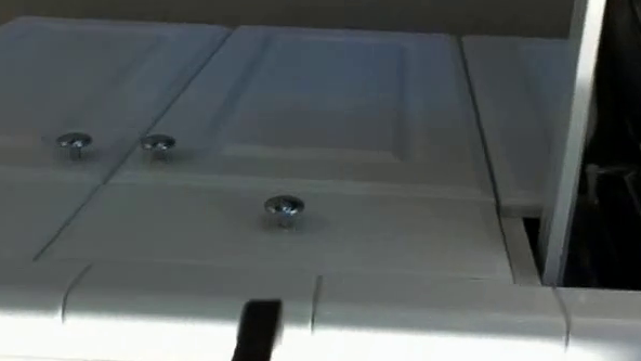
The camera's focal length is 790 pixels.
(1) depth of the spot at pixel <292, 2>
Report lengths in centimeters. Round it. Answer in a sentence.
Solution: From the lens, the spot at pixel <292, 2> is about 135 cm away.
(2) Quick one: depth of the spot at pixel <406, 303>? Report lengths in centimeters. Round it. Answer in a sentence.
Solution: From where the picture was taken, the spot at pixel <406, 303> is about 50 cm away.
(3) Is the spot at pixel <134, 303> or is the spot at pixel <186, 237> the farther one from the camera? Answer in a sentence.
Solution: When the spot at pixel <134, 303> and the spot at pixel <186, 237> are compared by camera distance, the farther is the spot at pixel <186, 237>.
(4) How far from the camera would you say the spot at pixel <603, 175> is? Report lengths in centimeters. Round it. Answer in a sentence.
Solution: The z-distance from the camera to the spot at pixel <603, 175> is 58 cm.
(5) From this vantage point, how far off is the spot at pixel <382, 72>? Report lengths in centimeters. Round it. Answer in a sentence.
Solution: The estimated depth of the spot at pixel <382, 72> from the camera is 105 cm.
